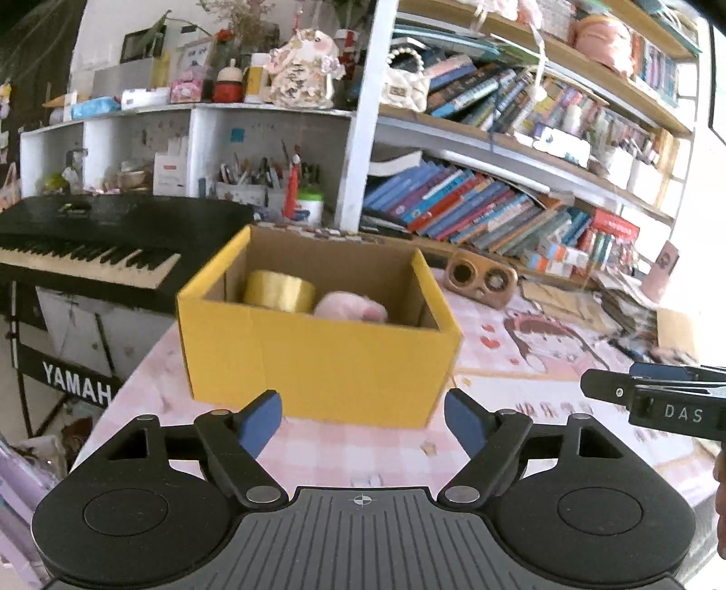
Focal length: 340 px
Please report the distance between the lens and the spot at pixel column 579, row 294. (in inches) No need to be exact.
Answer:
30
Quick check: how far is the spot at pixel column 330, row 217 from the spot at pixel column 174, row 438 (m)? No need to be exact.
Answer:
0.85
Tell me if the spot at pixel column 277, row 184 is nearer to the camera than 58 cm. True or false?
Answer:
False.
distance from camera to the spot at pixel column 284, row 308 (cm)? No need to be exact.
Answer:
38
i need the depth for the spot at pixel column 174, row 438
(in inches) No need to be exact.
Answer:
3
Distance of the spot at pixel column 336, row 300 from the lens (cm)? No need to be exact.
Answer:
36
